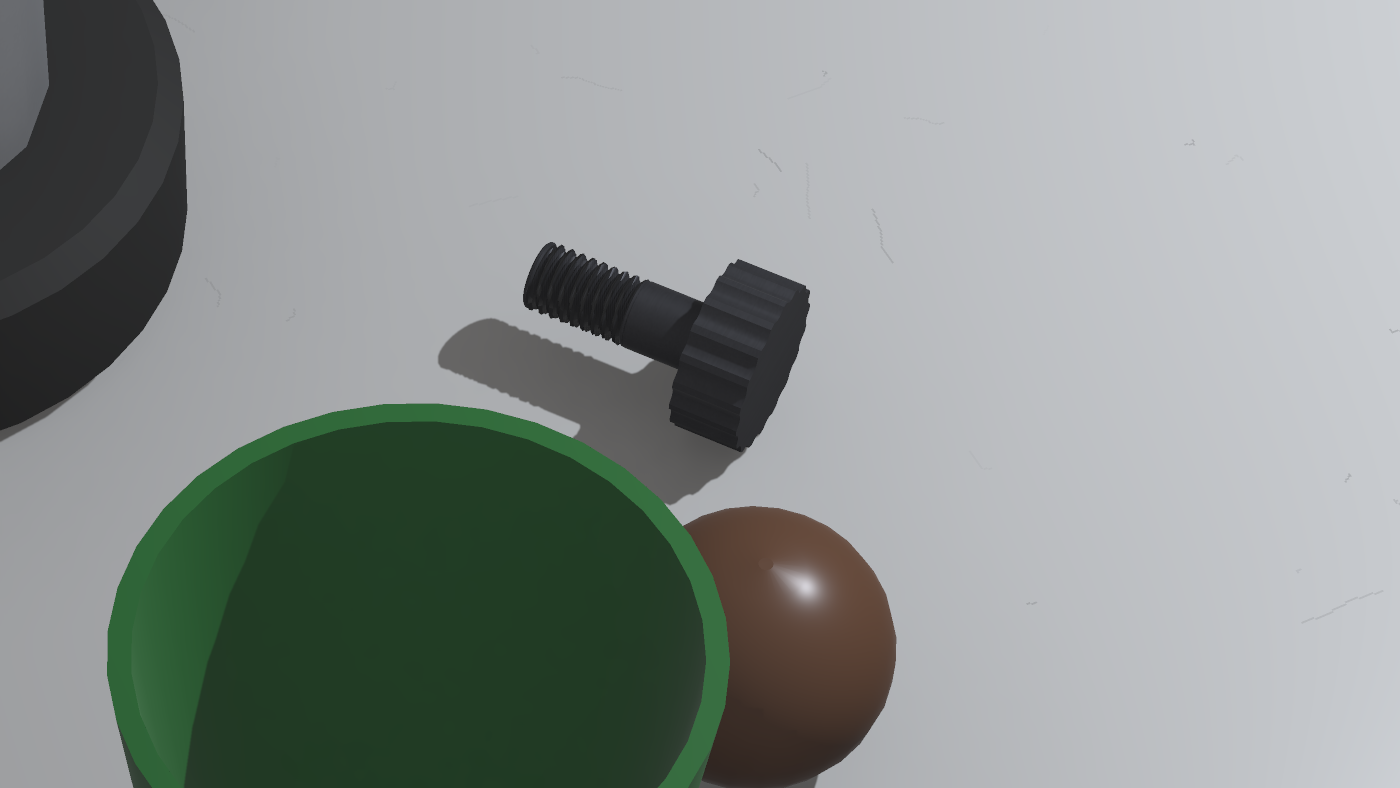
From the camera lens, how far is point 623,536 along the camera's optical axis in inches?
22.23

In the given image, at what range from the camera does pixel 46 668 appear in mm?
673

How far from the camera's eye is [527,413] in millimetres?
710

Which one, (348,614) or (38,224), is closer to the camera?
(348,614)

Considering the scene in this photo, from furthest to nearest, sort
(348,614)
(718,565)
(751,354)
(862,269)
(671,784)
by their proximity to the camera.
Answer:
1. (862,269)
2. (751,354)
3. (718,565)
4. (348,614)
5. (671,784)

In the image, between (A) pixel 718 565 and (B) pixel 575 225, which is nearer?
(A) pixel 718 565

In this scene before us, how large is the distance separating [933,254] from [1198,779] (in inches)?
4.37

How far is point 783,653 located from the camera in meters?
0.637

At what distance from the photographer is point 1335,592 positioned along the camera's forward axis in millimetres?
699

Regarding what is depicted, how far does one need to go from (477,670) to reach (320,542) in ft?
0.113

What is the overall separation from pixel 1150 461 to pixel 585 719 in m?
0.154

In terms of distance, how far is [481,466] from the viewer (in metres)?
0.570

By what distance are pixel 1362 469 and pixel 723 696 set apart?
205 millimetres

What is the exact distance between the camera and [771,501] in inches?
27.66

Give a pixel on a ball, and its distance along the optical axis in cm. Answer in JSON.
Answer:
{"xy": [793, 645], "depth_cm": 63.7}

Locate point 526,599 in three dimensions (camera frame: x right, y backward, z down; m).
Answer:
(-0.023, -0.585, 0.028)

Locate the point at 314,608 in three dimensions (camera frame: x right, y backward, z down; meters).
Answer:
(-0.052, -0.586, 0.029)

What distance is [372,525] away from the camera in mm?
578
